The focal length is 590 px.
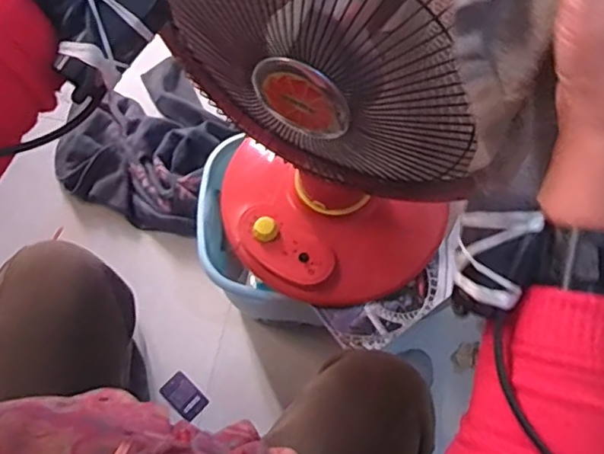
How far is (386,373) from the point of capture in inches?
22.98

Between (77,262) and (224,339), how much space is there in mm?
466

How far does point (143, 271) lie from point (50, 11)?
0.849 meters

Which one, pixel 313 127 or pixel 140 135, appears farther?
pixel 140 135

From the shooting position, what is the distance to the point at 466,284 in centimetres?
33.1

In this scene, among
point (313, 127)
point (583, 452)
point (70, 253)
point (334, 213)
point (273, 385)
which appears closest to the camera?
point (583, 452)

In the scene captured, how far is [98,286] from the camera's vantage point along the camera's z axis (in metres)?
0.653

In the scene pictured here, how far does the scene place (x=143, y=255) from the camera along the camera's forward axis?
45.06 inches

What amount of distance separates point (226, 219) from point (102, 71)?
1.761ft

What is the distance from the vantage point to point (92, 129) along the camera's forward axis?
123.7 centimetres

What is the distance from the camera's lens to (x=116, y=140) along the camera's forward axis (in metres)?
1.253

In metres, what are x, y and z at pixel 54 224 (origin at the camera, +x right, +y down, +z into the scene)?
(-0.499, -0.005, 1.185)

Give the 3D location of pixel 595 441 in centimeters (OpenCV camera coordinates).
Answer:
(14.9, 10.9, 29.9)

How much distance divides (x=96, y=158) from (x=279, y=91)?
2.565 feet

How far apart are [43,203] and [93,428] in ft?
3.014

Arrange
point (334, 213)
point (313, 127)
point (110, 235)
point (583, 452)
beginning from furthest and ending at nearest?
point (110, 235)
point (334, 213)
point (313, 127)
point (583, 452)

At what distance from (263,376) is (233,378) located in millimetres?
54

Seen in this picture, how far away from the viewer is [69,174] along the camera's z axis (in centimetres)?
122.6

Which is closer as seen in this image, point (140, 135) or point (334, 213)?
point (334, 213)

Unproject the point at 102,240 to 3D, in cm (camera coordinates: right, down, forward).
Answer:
(-39.7, 2.6, 116.8)

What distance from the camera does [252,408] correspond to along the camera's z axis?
100.5 cm

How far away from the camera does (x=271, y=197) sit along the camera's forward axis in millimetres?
844

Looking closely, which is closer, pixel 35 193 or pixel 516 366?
pixel 516 366
